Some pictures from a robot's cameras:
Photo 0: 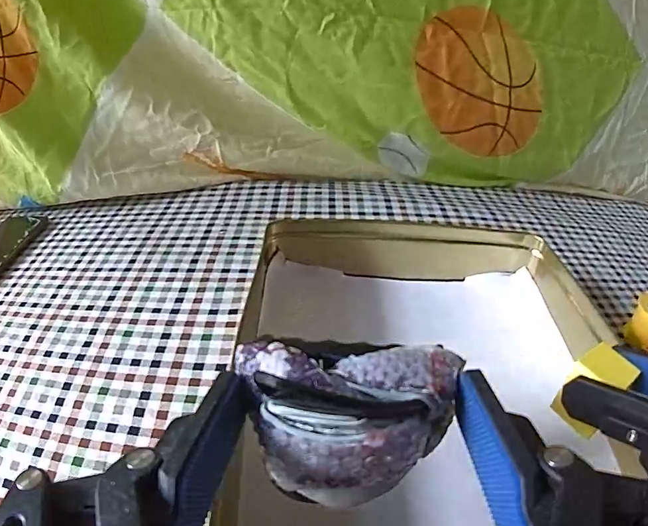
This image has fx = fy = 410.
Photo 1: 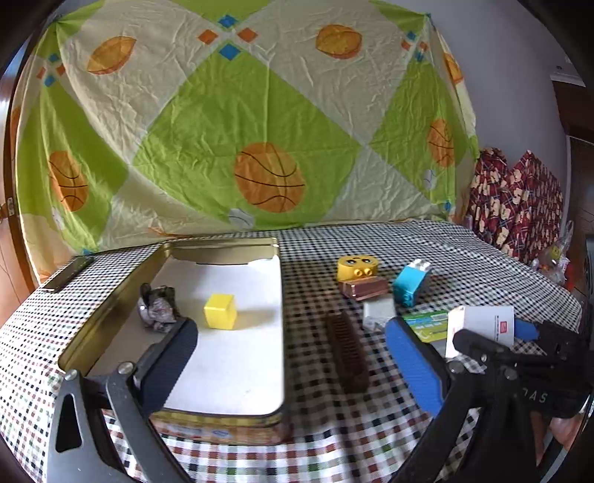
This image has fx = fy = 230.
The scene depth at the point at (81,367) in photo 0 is 0.217 m.
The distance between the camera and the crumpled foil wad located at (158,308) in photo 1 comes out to 0.205 m.
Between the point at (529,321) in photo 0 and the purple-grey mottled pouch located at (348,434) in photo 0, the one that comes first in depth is the purple-grey mottled pouch located at (348,434) in photo 0.
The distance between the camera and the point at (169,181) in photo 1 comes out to 0.428 m.
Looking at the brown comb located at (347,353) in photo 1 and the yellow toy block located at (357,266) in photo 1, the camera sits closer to the brown comb.
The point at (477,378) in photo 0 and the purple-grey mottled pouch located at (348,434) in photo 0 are 0.040 m apart.
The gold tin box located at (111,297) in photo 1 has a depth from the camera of 0.198 m.
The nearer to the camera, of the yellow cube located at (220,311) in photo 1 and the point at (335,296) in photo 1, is the yellow cube located at (220,311) in photo 1.
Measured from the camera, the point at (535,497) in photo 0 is 0.061 m away.
